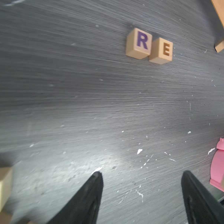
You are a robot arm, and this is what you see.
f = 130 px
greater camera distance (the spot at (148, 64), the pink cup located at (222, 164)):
the pink cup located at (222, 164)
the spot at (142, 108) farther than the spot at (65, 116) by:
4 cm
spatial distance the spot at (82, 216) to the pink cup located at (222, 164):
37 cm
